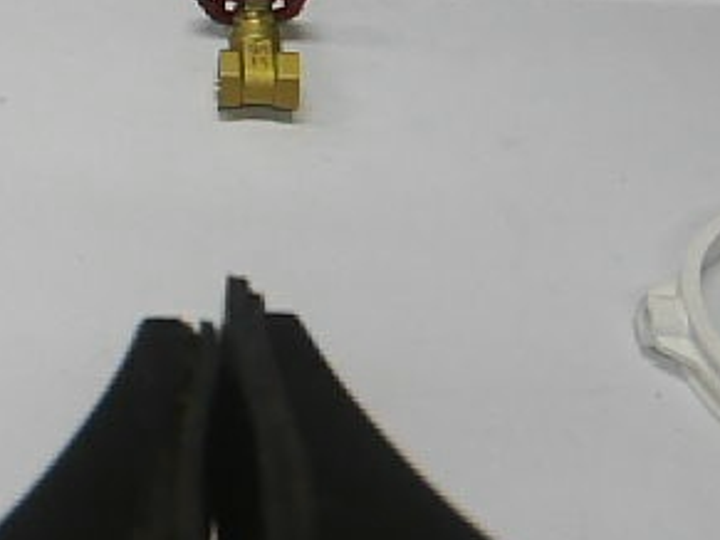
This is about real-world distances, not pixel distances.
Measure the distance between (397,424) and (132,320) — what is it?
0.10 metres

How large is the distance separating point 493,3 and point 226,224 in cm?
20.2

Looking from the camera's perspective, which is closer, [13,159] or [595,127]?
[13,159]

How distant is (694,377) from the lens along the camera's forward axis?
0.43 m

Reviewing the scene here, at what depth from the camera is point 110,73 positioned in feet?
1.67

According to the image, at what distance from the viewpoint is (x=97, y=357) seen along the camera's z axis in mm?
405

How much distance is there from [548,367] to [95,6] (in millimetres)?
264

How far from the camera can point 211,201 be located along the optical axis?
1.524 feet

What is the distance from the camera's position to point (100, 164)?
0.47 metres

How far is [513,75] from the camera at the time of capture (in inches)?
21.47

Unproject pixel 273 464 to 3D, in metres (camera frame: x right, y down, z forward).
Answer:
(-0.007, 0.015, 0.095)

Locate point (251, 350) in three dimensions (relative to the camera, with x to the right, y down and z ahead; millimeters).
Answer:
(-11, 8, 119)

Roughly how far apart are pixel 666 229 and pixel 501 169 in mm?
66

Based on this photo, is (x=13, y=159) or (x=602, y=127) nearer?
(x=13, y=159)

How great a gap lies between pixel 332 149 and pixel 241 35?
63 mm

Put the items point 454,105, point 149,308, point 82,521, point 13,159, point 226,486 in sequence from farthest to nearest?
point 454,105 → point 13,159 → point 149,308 → point 226,486 → point 82,521

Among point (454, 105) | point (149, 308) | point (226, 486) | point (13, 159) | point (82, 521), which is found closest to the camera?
point (82, 521)

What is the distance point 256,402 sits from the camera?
106mm

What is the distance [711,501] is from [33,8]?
342mm

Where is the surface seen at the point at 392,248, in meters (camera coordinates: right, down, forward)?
(0.012, -0.008, 0.460)

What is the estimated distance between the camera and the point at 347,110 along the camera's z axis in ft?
1.69

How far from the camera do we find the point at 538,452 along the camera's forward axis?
40.7 centimetres
